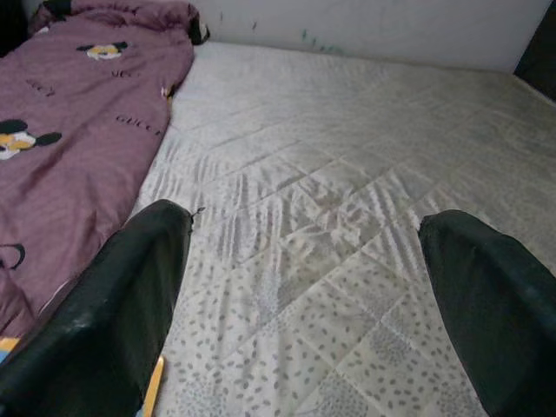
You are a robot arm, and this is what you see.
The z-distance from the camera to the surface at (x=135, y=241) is 2.8 in.
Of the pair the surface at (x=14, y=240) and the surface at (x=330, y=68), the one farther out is the surface at (x=330, y=68).
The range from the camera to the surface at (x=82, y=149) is 25.9 in.
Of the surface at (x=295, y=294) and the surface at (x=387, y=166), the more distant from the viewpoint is the surface at (x=387, y=166).
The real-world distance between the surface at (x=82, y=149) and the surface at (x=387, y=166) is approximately 24.6 in.
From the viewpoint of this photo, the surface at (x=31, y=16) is 48.1 in away.
